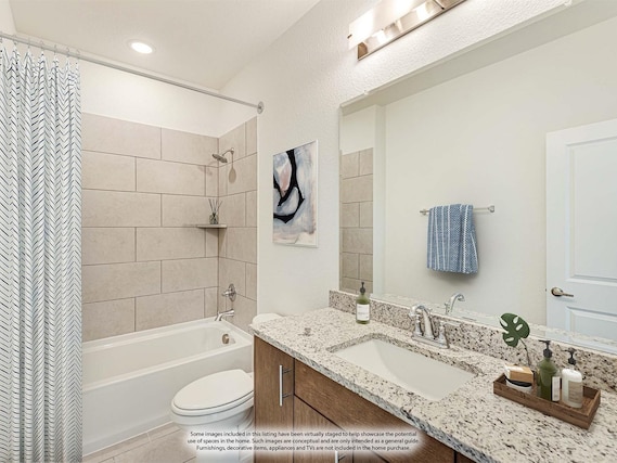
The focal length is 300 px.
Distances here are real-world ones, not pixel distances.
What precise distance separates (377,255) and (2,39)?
2456mm

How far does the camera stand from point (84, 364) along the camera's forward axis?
7.14ft

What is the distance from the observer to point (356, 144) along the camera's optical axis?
1.54m

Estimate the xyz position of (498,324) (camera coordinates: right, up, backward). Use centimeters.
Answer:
(67, -33, -106)

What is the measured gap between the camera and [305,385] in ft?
3.53

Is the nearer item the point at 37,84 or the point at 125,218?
the point at 37,84

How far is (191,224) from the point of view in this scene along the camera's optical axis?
2696 mm

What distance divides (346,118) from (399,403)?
1.33 metres

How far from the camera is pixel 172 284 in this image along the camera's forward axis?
2639mm

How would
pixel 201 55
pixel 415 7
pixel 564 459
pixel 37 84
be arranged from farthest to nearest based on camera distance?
pixel 201 55 > pixel 37 84 > pixel 415 7 > pixel 564 459

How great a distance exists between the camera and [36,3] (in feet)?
5.71

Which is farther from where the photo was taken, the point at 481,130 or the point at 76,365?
the point at 76,365

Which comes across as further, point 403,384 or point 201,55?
point 201,55

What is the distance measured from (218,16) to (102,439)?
8.92ft

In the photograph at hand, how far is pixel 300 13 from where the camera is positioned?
6.06 ft

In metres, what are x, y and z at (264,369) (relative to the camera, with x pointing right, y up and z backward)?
(-0.20, -0.60, -1.29)

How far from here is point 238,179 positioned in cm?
258

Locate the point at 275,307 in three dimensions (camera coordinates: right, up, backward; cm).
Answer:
(-23, -54, -212)

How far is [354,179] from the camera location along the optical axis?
61.0 inches

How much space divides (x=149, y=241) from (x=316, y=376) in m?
2.08

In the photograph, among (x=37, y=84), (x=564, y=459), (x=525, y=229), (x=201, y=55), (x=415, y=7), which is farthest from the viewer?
(x=201, y=55)

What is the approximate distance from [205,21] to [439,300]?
2.13 meters

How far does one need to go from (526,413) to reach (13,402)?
6.85 feet
